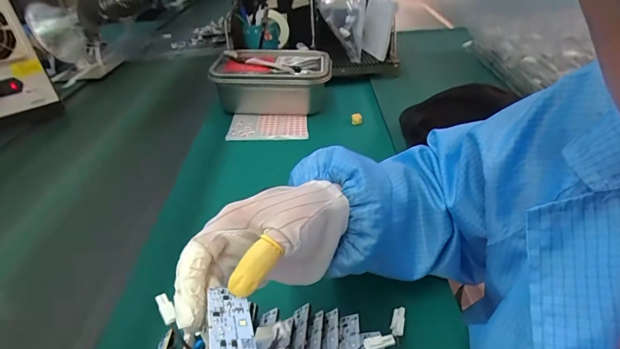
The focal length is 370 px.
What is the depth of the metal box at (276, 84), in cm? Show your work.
Endpoints: (207, 75), (331, 77)
Actual span ≈ 26.0 cm
Span in the image = sqrt((331 - 207)^2 + (77 - 75)^2) = 124 px
Distance = focal length * actual span / span in the image = 370 * 26.0 / 124 = 77.6 cm
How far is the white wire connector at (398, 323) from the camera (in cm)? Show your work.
Endpoints: (399, 307), (395, 336)
Actual span ≈ 2.8 cm
Span in the image = sqrt((399 - 395)^2 + (336 - 307)^2) = 29 px
Distance = focal length * actual span / span in the image = 370 * 2.8 / 29 = 35.7 cm
